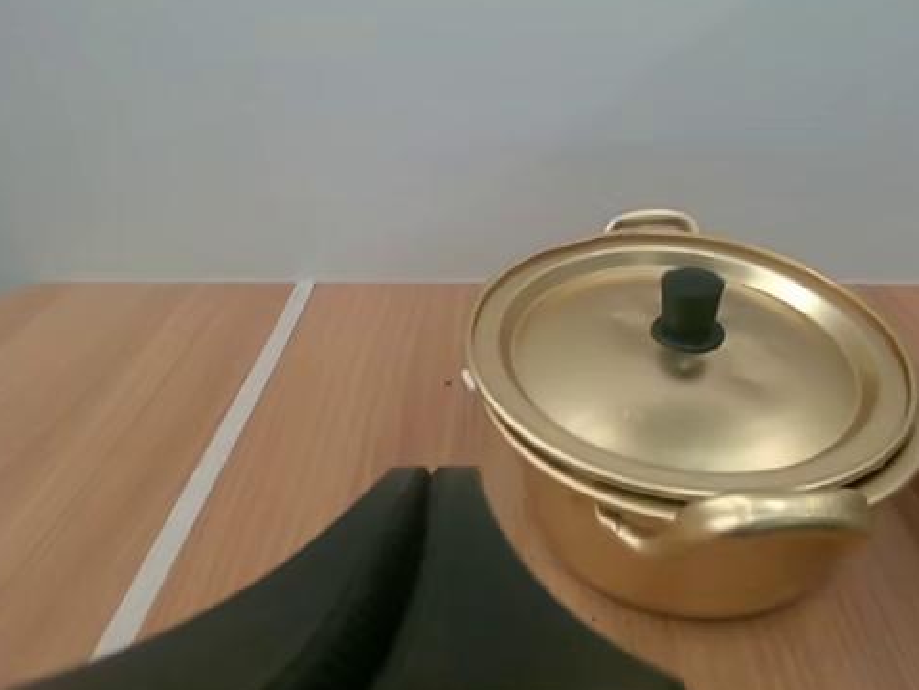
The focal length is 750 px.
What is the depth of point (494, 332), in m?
0.294
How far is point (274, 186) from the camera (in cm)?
47.2
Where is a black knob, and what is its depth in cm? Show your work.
Position in the image: (688, 328)
Endpoints: (688, 269), (688, 351)
Size in pixels = 351 − 269 = 82 px
Physical size ≈ 3.1 cm
Depth = focal length × physical size ÷ size in pixels = 750 × 3.1 ÷ 82 = 28.4 cm
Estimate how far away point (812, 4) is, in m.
0.411
